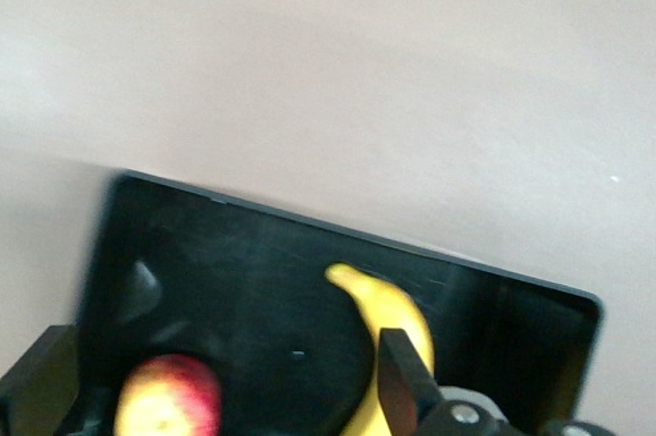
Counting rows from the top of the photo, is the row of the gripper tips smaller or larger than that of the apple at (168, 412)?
smaller
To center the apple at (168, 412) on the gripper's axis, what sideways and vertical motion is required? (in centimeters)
left: 5.2 cm, down: 12.4 cm
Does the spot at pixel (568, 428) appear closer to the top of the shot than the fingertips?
no
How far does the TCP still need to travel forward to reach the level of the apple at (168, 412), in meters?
0.171 m
